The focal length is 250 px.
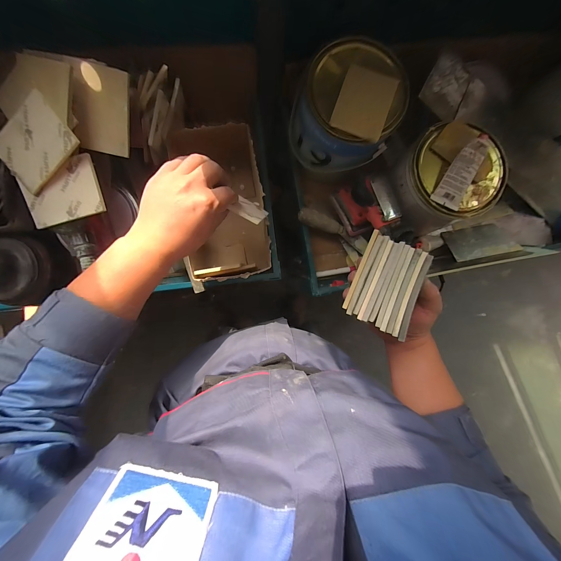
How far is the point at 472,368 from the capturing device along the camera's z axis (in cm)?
138.5

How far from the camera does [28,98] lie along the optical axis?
0.300 meters

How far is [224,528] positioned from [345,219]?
464mm

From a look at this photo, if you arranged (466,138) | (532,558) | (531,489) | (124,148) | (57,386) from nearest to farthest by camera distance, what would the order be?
(532,558)
(57,386)
(124,148)
(466,138)
(531,489)

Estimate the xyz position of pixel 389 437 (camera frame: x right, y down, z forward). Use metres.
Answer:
(0.082, 0.118, 0.191)

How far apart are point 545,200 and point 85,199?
88.6cm

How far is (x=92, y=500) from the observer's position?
0.145 m

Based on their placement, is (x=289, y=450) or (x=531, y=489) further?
(x=531, y=489)

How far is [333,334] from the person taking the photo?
1.241 metres

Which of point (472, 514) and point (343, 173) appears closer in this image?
point (472, 514)

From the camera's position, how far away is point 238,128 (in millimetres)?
410

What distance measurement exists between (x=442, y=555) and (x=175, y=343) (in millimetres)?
1002

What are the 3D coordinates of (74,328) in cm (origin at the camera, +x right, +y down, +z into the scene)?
(-19.1, 4.5, 23.4)

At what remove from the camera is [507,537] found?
0.494ft

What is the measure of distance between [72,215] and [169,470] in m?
0.339

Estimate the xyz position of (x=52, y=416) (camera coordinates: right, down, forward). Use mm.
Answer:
(-202, 120, 224)

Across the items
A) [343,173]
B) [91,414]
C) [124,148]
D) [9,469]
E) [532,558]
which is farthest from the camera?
[91,414]

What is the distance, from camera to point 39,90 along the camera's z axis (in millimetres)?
297

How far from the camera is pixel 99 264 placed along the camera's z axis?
0.832 feet

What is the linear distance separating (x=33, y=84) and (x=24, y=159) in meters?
0.086

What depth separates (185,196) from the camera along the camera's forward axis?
0.259 meters

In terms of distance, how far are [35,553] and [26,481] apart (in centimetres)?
9.1

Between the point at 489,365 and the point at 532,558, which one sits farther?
the point at 489,365
